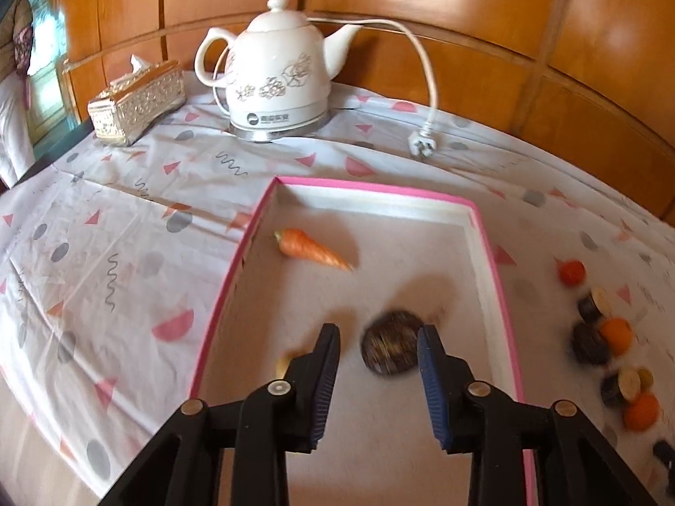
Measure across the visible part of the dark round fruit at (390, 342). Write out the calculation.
Actual span ~ 4.3 cm
Edge pixels: (384, 377), (396, 308)
Span in pixels = sqrt((396 - 384)**2 + (377 - 308)**2) = 70 px
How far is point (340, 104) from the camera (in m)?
0.417
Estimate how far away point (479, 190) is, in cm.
31.0
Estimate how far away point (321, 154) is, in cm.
31.7
